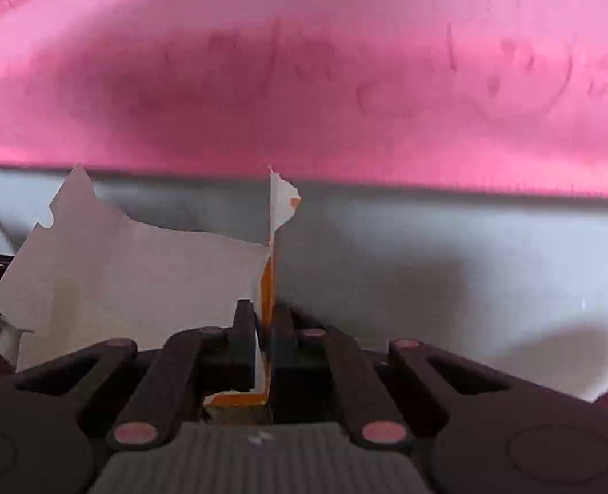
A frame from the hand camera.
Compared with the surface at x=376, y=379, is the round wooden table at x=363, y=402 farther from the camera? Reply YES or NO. Round wooden table not found.
